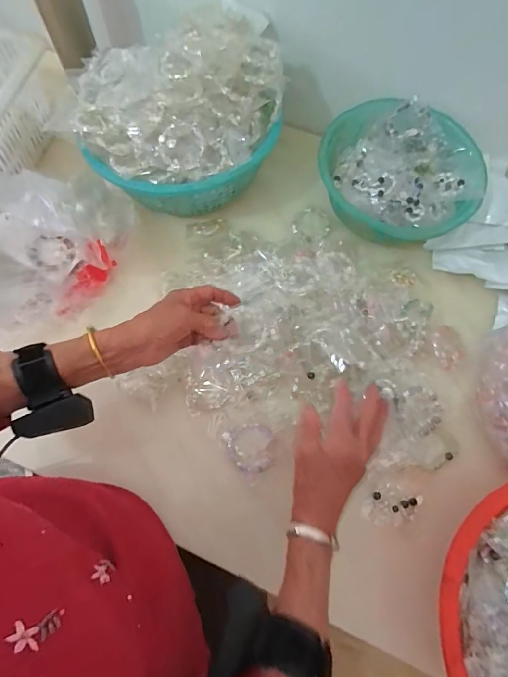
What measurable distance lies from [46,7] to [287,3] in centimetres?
39.4

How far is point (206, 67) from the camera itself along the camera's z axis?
1.619ft

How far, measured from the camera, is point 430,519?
0.446 meters

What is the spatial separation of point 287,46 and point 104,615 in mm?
846

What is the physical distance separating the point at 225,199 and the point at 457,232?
36.0cm

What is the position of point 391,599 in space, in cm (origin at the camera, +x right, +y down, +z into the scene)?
(15.6, 29.6, 41.8)

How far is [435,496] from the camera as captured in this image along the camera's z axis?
452mm

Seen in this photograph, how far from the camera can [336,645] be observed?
106.0cm

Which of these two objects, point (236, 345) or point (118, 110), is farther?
point (118, 110)

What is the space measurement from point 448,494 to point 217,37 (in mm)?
663

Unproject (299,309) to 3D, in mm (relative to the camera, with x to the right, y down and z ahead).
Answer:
(60, -38, 485)

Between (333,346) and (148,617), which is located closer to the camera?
(148,617)

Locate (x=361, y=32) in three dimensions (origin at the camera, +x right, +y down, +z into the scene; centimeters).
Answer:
(20.3, -57.3, 69.1)

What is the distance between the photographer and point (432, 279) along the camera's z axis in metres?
0.571

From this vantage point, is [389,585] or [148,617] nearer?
[148,617]

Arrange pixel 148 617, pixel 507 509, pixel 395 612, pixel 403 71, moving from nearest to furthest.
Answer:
pixel 148 617 < pixel 507 509 < pixel 395 612 < pixel 403 71

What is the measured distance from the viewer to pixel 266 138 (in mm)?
537

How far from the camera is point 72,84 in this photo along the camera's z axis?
0.547 meters

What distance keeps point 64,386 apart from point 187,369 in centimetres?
16.3

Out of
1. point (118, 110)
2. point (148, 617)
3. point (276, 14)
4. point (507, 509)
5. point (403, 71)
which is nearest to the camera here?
point (148, 617)

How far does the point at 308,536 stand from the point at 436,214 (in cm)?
46.1

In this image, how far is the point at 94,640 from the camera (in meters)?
0.220

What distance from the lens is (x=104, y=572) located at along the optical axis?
11.00 inches
